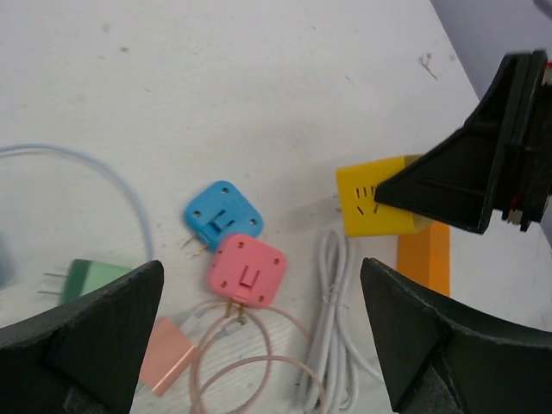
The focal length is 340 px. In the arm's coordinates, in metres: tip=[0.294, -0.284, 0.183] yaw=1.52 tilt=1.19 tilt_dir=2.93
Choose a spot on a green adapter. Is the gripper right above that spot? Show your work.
Green adapter: at (86, 280)
Spot straight below the gripper: (199, 293)
Gap right in the picture ≈ -0.085 m
Gap up in the picture ≈ 0.005 m
Picture right, in the arm's axes = (cos(yaw), sin(yaw)) = (cos(1.52), sin(1.52)) = (0.051, 0.999)
Picture up, in the arm's axes = (-sin(yaw), cos(yaw)) = (-0.999, 0.051)
Move = gap right × picture right + gap up × picture up = -0.085 × (0.051, 0.999) + 0.005 × (-0.999, 0.051) = (-0.009, -0.085) m
New position = tip + move = (0.294, -0.284) + (-0.009, -0.085) = (0.285, -0.369) m
Distance to move = √((-0.009)² + (-0.085)²) = 0.085 m
Lined up (within 0.02 m)? 0.085 ≥ 0.02, so no
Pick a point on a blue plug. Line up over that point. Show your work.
Blue plug: at (222, 215)
Spot straight below the gripper: (199, 293)
Gap right in the picture ≈ 0.014 m
Gap up in the picture ≈ 0.069 m
Picture right, in the arm's axes = (cos(yaw), sin(yaw)) = (cos(1.52), sin(1.52)) = (0.051, 0.999)
Picture up, in the arm's axes = (-sin(yaw), cos(yaw)) = (-0.999, 0.051)
Move = gap right × picture right + gap up × picture up = 0.014 × (0.051, 0.999) + 0.069 × (-0.999, 0.051) = (-0.068, 0.018) m
New position = tip + move = (0.294, -0.284) + (-0.068, 0.018) = (0.226, -0.266) m
Distance to move = √((-0.068)² + 0.018²) = 0.070 m
Already lined up (within 0.02 m)? 0.070 ≥ 0.02, so no
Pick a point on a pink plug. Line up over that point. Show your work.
Pink plug: at (248, 269)
Spot straight below the gripper: (199, 293)
Gap right in the picture ≈ 0.036 m
Gap up in the picture ≈ 0.020 m
Picture right, in the arm's axes = (cos(yaw), sin(yaw)) = (cos(1.52), sin(1.52)) = (0.051, 0.999)
Picture up, in the arm's axes = (-sin(yaw), cos(yaw)) = (-0.999, 0.051)
Move = gap right × picture right + gap up × picture up = 0.036 × (0.051, 0.999) + 0.020 × (-0.999, 0.051) = (-0.018, 0.037) m
New position = tip + move = (0.294, -0.284) + (-0.018, 0.037) = (0.276, -0.247) m
Distance to move = √((-0.018)² + 0.037²) = 0.041 m
Already lined up (within 0.02 m)? 0.041 ≥ 0.02, so no
